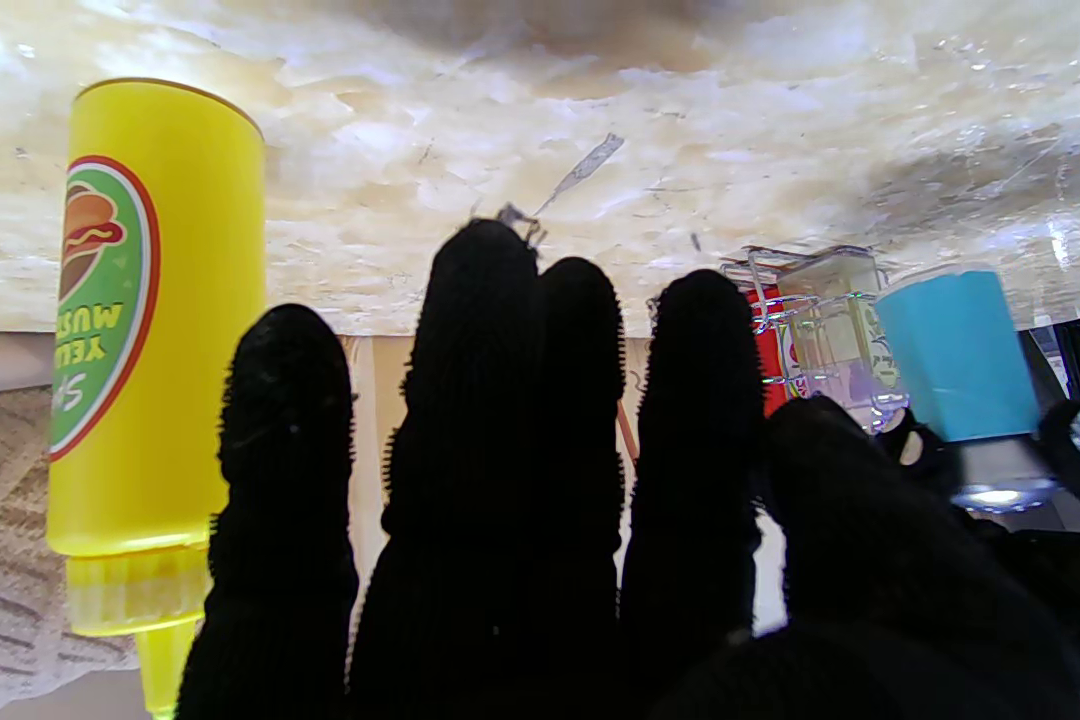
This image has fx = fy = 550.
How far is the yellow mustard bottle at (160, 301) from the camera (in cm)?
13.7
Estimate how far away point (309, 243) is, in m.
0.25
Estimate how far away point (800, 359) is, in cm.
34.5
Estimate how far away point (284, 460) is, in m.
0.08
